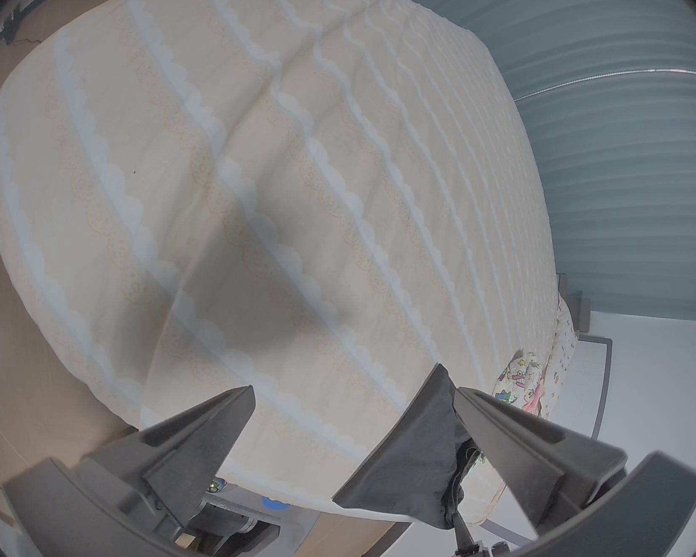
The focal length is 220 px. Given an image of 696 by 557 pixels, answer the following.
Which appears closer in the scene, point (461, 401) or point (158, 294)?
point (461, 401)

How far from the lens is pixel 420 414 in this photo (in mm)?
241

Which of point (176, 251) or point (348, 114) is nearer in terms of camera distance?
point (176, 251)

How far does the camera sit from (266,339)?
0.493ft

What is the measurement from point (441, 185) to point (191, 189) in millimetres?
279

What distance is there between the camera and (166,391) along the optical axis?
0.358ft

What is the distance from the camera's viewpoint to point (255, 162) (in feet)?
0.462

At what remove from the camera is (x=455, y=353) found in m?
0.298

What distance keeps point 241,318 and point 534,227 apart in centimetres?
92.1

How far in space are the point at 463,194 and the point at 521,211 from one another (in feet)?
1.284

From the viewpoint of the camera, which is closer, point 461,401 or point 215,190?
point 461,401

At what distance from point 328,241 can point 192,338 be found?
123 mm

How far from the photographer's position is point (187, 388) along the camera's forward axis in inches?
4.61

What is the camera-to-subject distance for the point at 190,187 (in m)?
0.117

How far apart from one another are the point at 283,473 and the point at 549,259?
131.6cm

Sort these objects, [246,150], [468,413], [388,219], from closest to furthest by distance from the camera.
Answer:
[468,413] < [246,150] < [388,219]

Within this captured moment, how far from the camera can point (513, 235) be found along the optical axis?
1.486 ft

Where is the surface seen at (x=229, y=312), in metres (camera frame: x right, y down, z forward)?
(-0.080, 0.022, 0.135)

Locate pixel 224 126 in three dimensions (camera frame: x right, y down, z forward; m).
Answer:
(-0.088, -0.108, 0.124)

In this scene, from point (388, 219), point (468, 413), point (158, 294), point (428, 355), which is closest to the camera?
point (468, 413)

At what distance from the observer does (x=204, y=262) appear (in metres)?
0.126

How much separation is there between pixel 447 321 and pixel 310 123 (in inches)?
11.00

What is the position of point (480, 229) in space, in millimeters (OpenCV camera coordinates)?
(228, -85, 336)
